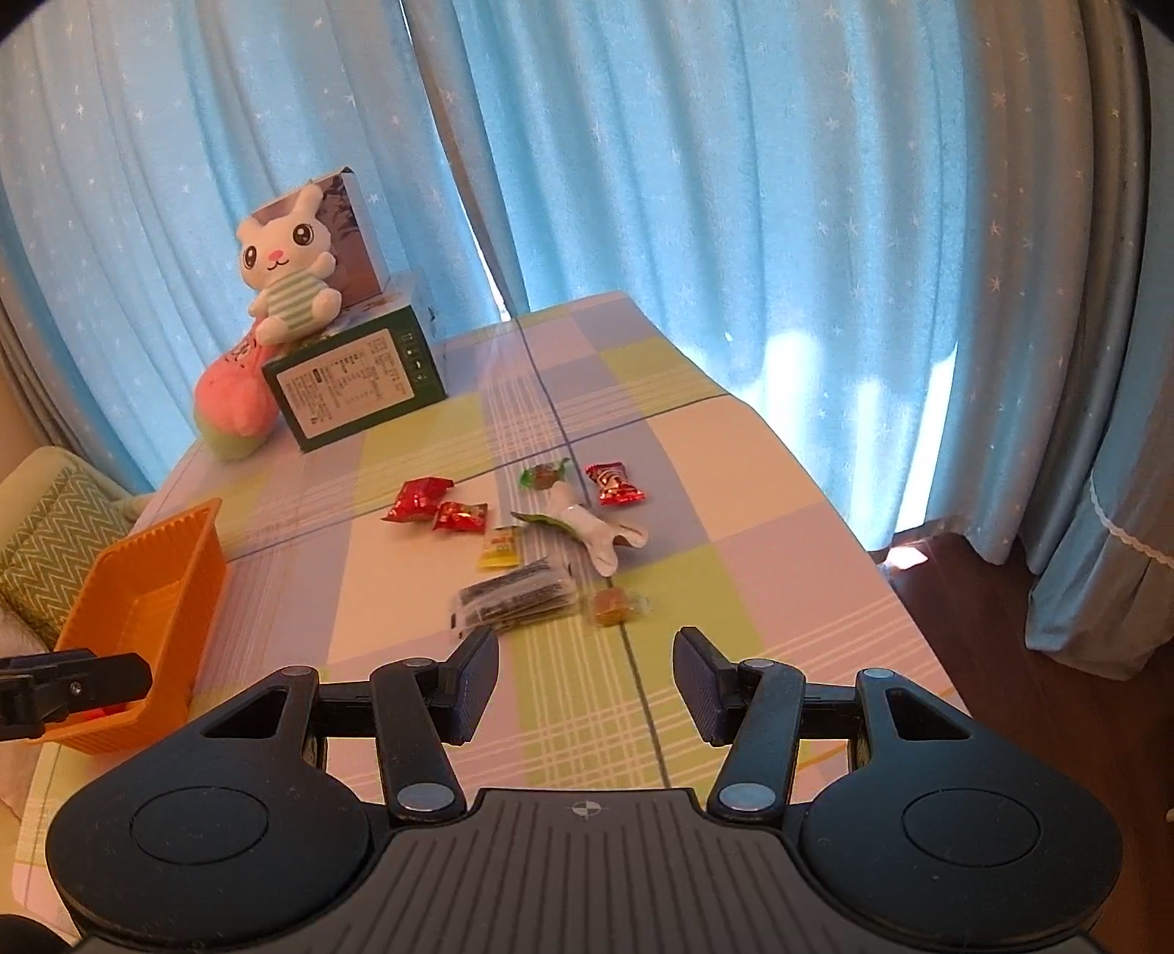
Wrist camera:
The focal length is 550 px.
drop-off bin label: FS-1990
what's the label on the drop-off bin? FS-1990
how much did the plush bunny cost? can't tell from the photo
From this photo, how wide is the dark packet at column 514, row 590? About 1.3 inches
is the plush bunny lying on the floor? no, it's up by the boxes
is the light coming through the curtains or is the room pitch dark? light's coming through the curtains
